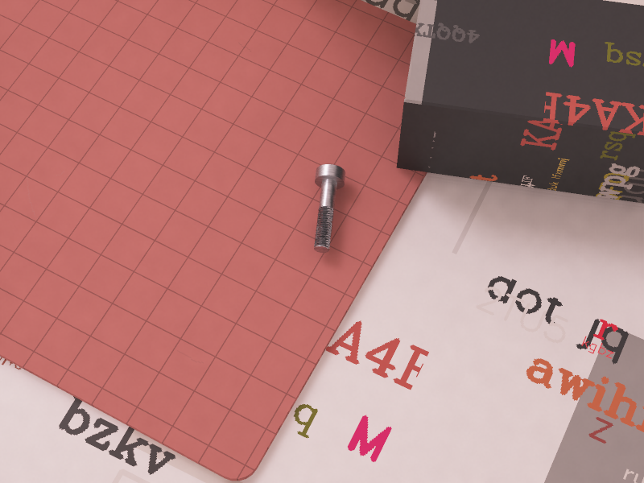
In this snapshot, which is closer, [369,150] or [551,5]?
[551,5]

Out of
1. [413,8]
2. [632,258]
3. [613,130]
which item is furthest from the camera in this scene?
[413,8]

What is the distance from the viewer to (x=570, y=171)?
0.437 meters

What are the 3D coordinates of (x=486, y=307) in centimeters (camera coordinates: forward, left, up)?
(43.3, -6.1, -2.5)

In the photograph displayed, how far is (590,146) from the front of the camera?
0.419 metres

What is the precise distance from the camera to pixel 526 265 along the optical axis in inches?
17.36

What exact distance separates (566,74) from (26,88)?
21.4 centimetres

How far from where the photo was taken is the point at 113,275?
436 mm

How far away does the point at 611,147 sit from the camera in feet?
1.370

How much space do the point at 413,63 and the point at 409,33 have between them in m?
0.069

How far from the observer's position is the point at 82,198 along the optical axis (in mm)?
450

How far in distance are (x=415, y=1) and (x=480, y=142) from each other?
0.313ft

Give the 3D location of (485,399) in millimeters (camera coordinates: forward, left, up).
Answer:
(417, -58, -56)

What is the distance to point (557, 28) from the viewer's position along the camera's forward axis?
16.80 inches

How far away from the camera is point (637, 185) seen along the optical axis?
17.22 inches

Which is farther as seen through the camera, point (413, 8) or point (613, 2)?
point (413, 8)

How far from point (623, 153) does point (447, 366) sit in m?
0.099
